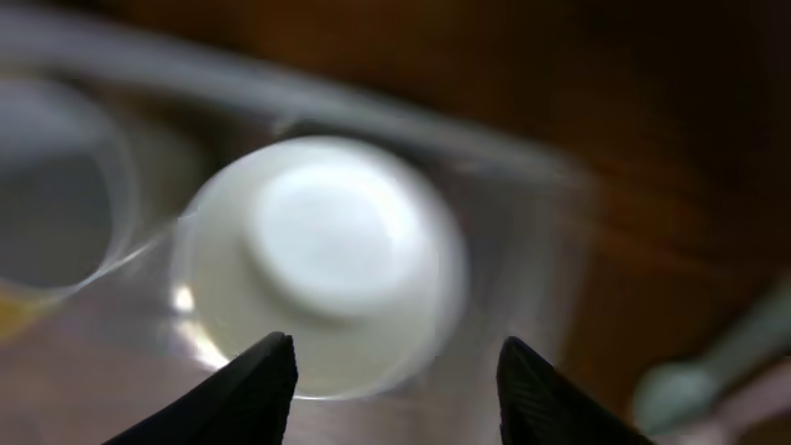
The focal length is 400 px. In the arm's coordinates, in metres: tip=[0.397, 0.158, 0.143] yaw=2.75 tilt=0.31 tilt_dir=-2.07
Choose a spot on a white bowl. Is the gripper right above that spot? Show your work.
White bowl: pixel (324, 262)
Spot straight below the gripper: (384, 250)
Offset right in the picture ≈ -0.035 m
Offset up in the picture ≈ -0.007 m
Picture right, in the arm's axes = (cos(yaw), sin(yaw)) = (cos(2.75), sin(2.75)) = (-0.924, 0.382)
Picture up, in the arm's axes = (-sin(yaw), cos(yaw)) = (-0.382, -0.924)
Move = offset right × picture right + offset up × picture up = -0.035 × (-0.924, 0.382) + (-0.007) × (-0.382, -0.924) = (0.035, -0.007) m
Target = tip + move = (0.397, 0.158) + (0.035, -0.007) = (0.432, 0.151) m
Distance to move = √(0.035² + (-0.007)²) = 0.036 m
Lined up (within 0.02 m)? 0.036 ≥ 0.02, so no
